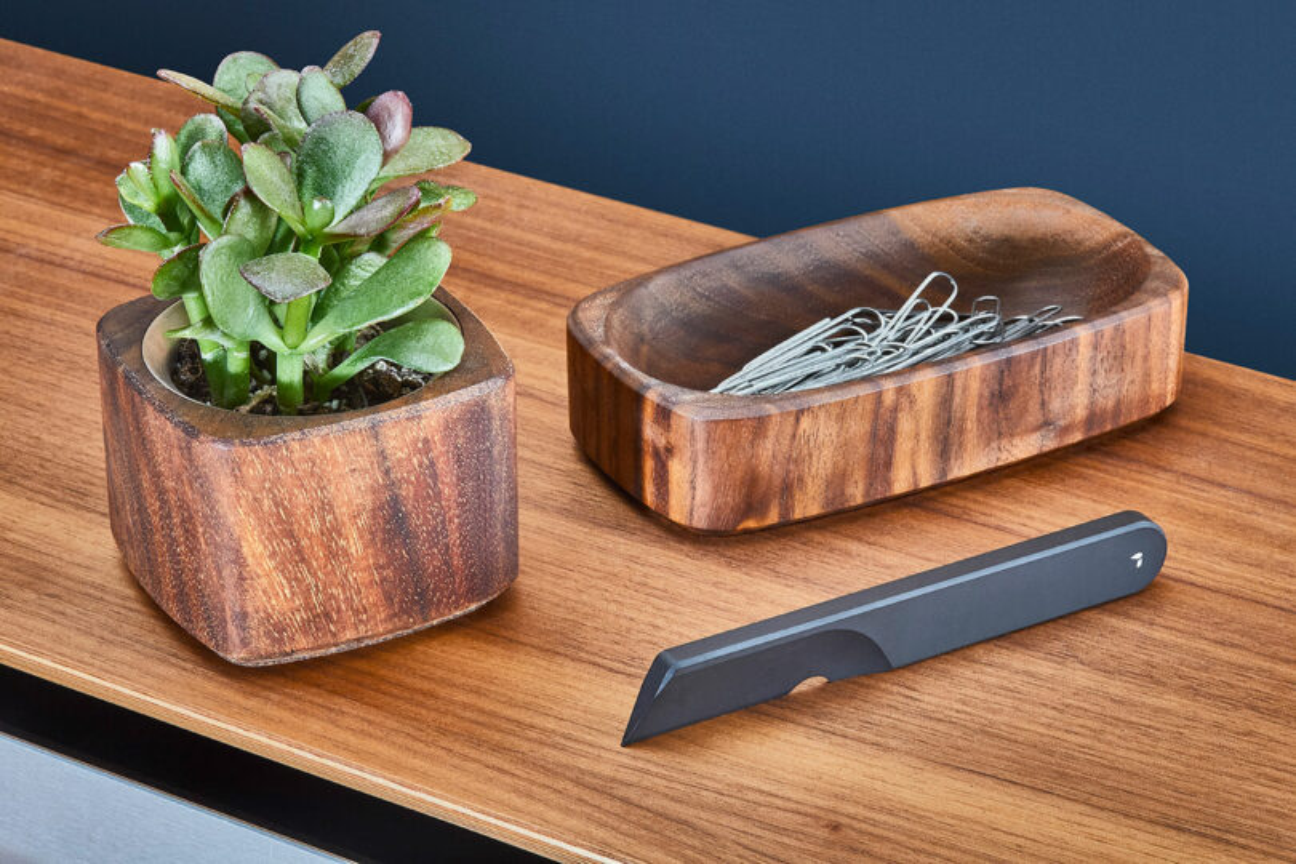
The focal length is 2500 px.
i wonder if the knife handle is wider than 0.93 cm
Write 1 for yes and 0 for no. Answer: 1
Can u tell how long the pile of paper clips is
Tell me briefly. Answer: Maybe 11.3 cm.
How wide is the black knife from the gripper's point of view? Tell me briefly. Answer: I'd say 2.1 cm.
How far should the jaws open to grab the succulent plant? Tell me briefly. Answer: I'd say 9.8 cm.
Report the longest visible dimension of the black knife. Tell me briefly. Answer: 14.3 cm.
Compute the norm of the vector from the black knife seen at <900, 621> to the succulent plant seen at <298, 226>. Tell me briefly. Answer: Roughly 18.5 cm.
